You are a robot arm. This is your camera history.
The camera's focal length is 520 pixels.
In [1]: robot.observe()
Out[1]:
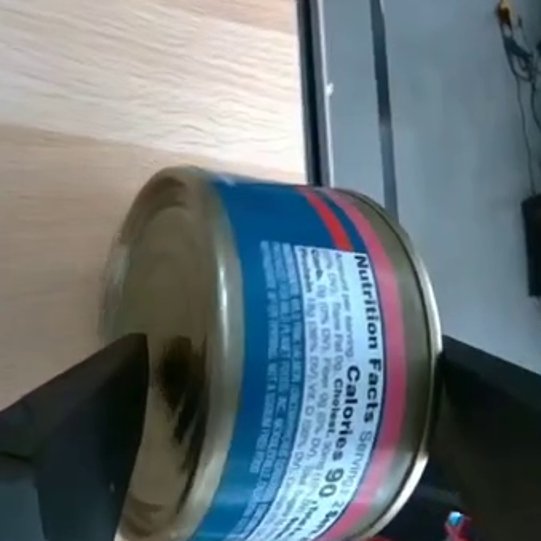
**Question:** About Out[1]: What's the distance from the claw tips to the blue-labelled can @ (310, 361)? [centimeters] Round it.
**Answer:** 3

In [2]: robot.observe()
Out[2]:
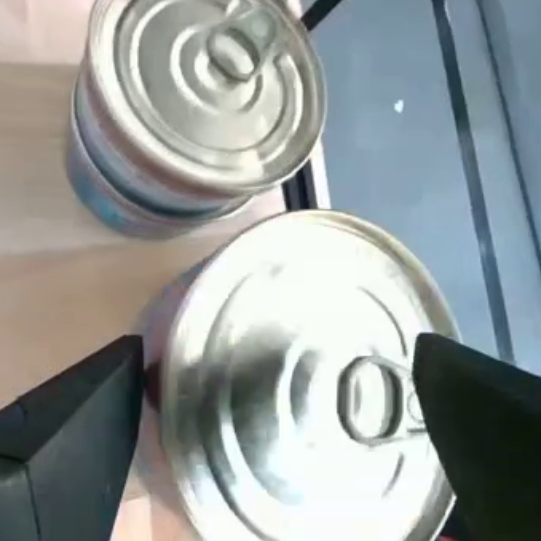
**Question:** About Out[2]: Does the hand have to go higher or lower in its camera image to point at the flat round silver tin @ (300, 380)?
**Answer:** down

